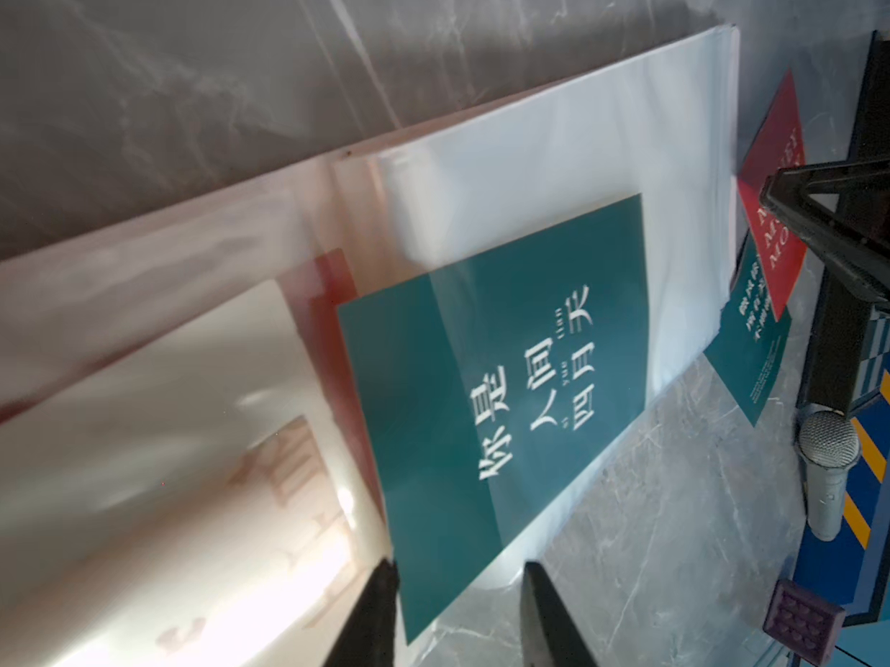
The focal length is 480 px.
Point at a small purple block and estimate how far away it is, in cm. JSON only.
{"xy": [805, 618], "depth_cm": 50.8}
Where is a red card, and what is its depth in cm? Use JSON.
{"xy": [776, 129], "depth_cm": 31.0}
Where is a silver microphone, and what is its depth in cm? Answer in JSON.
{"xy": [829, 444], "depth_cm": 43.7}
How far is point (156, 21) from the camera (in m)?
0.096
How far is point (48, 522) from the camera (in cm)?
8.6
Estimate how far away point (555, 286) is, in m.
0.155
